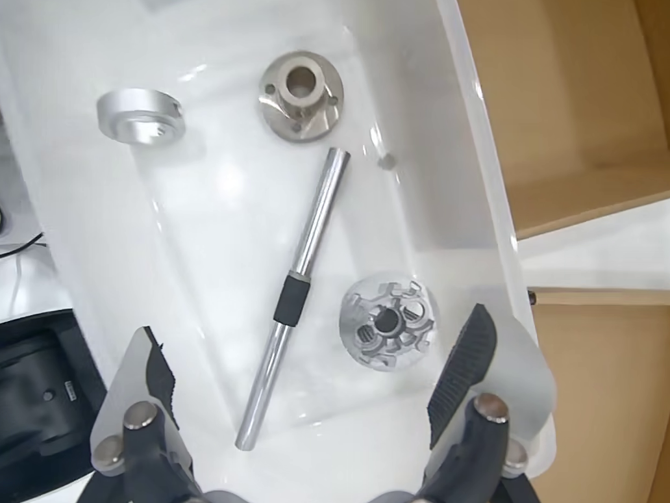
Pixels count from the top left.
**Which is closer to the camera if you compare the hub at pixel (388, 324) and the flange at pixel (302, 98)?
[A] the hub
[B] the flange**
A

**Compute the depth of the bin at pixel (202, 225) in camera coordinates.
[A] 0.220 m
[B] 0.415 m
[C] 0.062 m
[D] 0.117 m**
A

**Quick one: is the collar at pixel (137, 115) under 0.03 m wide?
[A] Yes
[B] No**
B

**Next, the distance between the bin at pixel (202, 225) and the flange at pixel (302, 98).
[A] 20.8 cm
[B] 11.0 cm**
B

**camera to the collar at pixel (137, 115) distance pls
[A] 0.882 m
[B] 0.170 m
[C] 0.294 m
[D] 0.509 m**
B

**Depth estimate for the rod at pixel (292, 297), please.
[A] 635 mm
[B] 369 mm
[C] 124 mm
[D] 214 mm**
D

